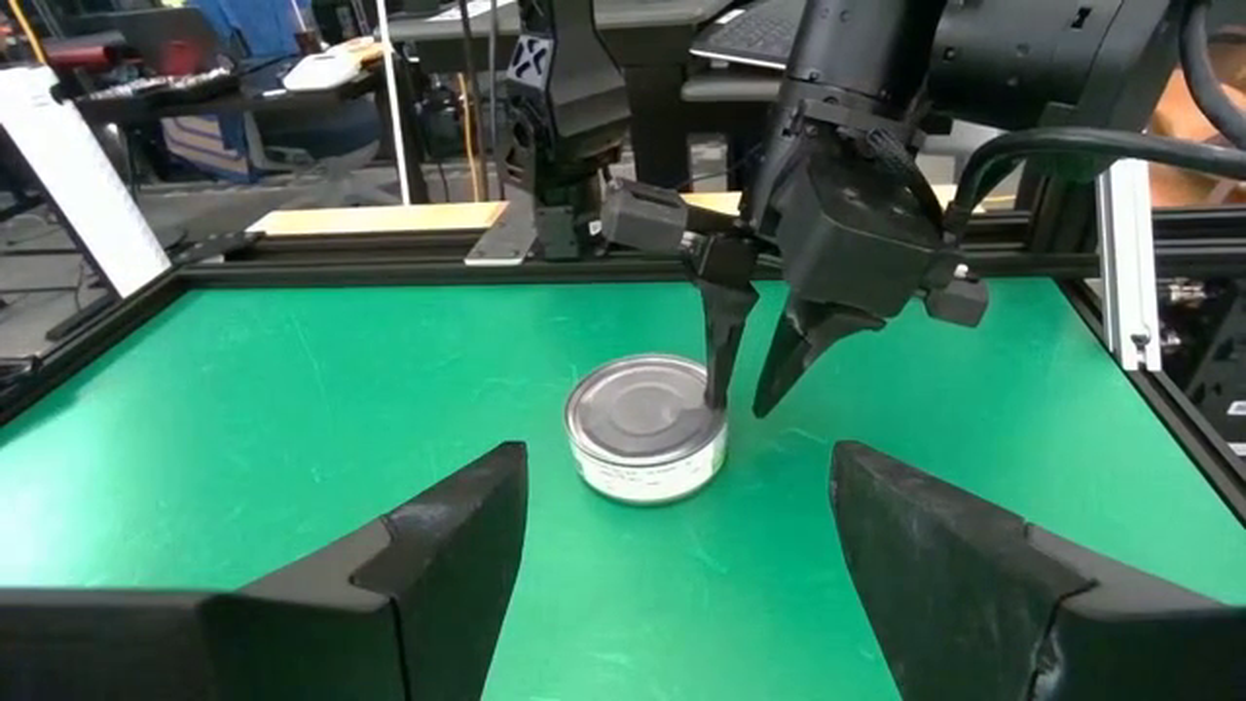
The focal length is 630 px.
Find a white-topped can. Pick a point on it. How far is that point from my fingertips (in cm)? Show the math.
Where the fingertips would meet: at (686, 465), depth: about 11.0 cm
White-topped can: at (647, 431), depth: about 31.7 cm
Ahead = object depth - fingertip depth = 31.7 - 11.0 = 20.7 cm
Right of the fingertips: about -0.1 cm
Down from the fingertips: about 1.9 cm
Total distance = sqrt(ahead^2 + right^2 + down^2) = sqrt(20.7^2 + (-0.1)^2 + 1.9^2) = 20.8 cm
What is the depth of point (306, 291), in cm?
54.3
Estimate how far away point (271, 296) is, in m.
0.543
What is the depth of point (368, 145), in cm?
266.2
